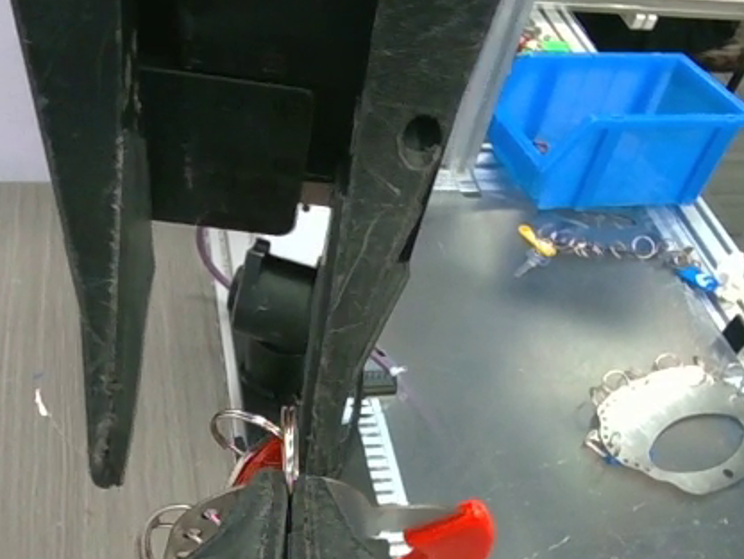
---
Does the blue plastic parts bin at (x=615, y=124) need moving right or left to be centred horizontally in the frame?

Left

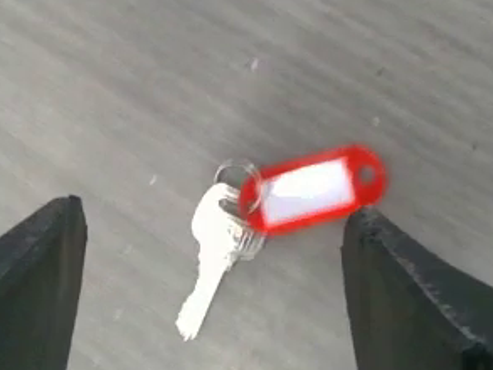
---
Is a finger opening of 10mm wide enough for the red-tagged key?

Nope

